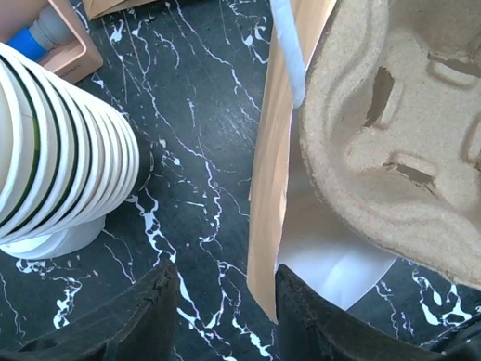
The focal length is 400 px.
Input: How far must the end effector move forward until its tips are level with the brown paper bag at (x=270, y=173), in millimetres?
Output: 11 mm
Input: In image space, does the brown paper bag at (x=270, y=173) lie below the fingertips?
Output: no
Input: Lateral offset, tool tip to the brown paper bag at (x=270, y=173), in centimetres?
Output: right by 1.5 cm
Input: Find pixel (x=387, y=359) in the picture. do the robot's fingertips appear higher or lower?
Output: higher
